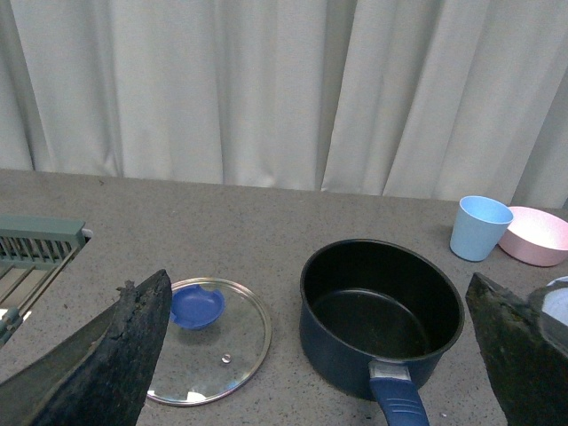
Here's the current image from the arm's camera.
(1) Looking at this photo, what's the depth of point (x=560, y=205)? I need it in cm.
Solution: 72 cm.
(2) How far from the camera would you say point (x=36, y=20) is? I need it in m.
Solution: 0.56 m.
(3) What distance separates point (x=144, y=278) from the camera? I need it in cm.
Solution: 48 cm.
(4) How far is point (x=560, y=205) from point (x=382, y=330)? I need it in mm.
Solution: 565 mm.
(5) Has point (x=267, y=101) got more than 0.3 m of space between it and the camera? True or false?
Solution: True.
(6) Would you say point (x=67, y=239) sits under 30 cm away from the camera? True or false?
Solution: False.
